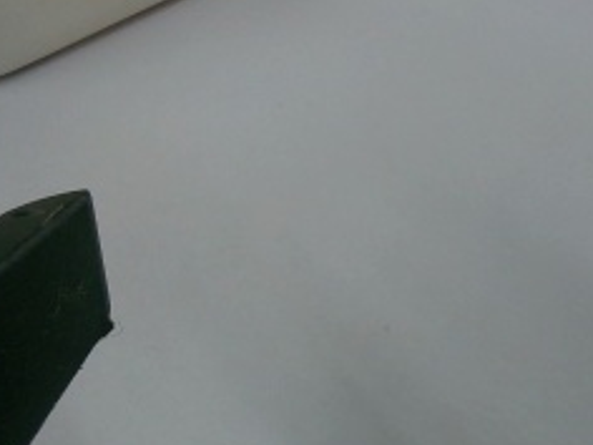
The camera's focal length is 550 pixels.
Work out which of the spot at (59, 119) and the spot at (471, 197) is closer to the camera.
spot at (471, 197)
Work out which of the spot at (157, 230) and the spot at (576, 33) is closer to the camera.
spot at (157, 230)
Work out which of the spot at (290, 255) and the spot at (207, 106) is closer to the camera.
spot at (290, 255)
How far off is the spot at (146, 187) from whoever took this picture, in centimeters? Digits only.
25.4
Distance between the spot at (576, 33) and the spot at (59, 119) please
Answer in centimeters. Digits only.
29.0
